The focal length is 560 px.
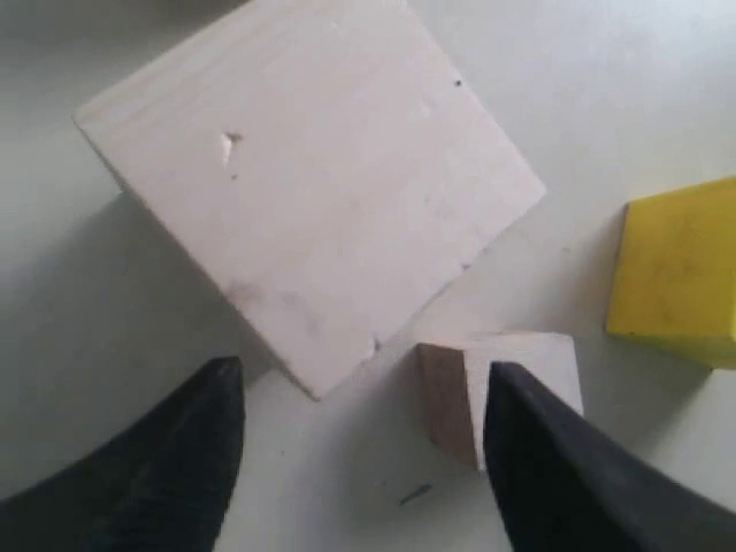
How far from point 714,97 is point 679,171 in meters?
0.046

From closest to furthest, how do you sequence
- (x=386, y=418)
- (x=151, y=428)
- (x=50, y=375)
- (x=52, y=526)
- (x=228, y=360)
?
(x=52, y=526) < (x=151, y=428) < (x=228, y=360) < (x=50, y=375) < (x=386, y=418)

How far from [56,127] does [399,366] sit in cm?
14.5

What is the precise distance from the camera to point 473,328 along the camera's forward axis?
0.224 meters

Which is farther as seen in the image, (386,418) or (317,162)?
(386,418)

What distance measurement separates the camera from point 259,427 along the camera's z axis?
197 millimetres

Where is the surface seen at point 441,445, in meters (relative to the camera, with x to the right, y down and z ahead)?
(0.027, 0.071, 0.206)

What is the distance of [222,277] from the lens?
12.1cm

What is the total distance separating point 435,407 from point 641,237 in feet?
0.372

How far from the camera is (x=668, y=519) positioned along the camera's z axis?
0.066 m

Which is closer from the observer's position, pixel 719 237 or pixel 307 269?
pixel 307 269

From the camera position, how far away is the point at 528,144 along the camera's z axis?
0.241 meters

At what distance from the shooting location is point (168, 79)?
0.123 m

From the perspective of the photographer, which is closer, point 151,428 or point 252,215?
point 151,428

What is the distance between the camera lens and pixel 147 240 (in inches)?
7.62

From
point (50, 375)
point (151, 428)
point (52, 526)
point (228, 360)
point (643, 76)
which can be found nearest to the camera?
point (52, 526)

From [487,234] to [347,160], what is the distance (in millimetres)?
39

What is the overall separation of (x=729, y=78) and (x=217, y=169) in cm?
26.9

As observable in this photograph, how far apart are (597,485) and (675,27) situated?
10.55 inches

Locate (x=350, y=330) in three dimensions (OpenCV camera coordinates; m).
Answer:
(-0.004, 0.018, 0.128)

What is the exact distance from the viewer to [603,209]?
0.813 feet

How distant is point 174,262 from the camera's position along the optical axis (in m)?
0.195

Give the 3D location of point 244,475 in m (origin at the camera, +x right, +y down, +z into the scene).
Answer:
(-0.041, 0.077, 0.194)
